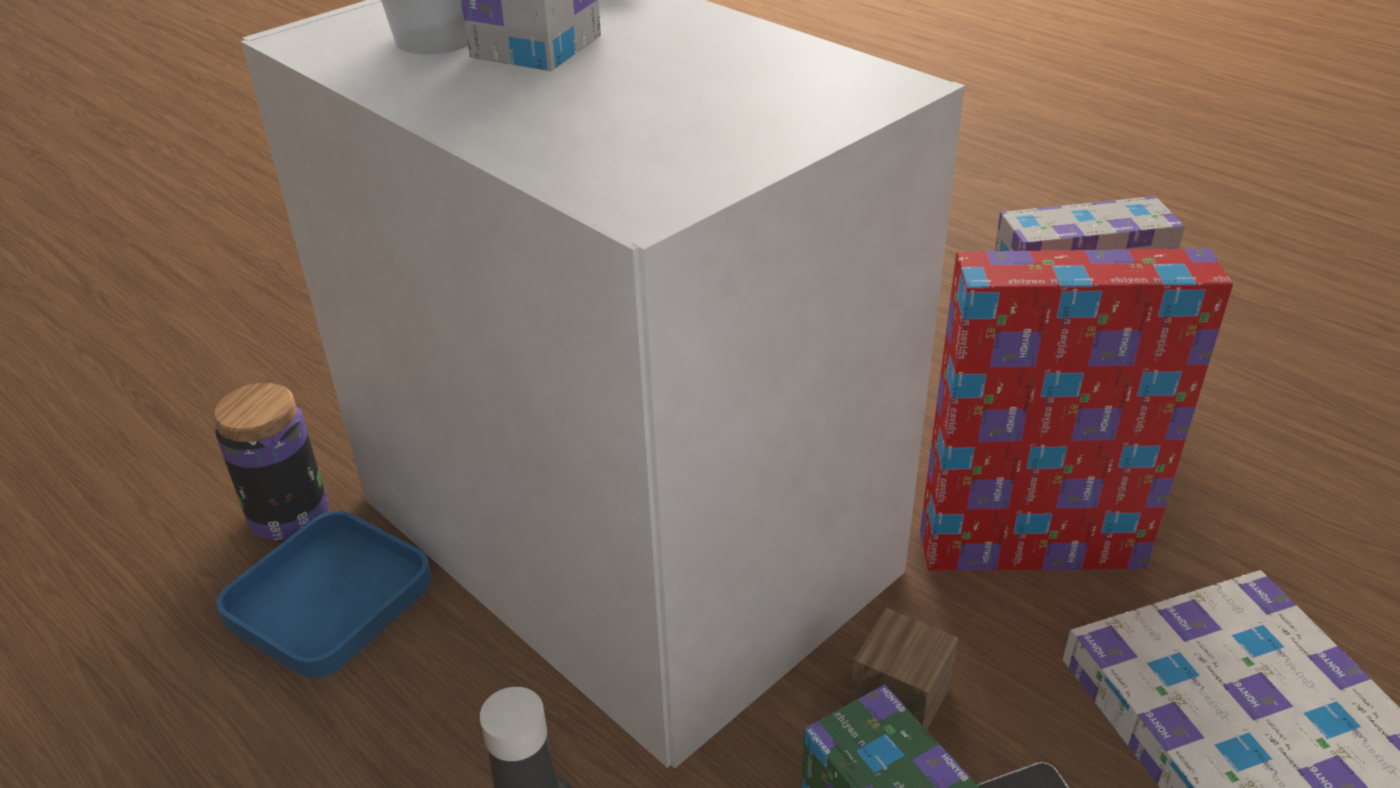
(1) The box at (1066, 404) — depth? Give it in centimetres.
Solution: Its depth is about 91.1 cm.
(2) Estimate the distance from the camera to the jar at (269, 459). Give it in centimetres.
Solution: 101.2 cm.
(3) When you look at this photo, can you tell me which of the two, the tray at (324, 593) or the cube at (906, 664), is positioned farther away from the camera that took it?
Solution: The more distant is the tray.
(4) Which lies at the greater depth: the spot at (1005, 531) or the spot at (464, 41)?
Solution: The spot at (1005, 531) is farther.
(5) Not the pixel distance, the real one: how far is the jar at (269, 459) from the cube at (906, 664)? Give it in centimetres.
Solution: Around 56.4 cm, point to point.
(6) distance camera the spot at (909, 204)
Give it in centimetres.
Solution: Roughly 76.6 cm from the viewpoint.
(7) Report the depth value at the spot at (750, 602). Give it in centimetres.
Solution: 84.7 cm, roughly.
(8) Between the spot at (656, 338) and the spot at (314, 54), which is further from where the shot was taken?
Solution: It's the spot at (314, 54).
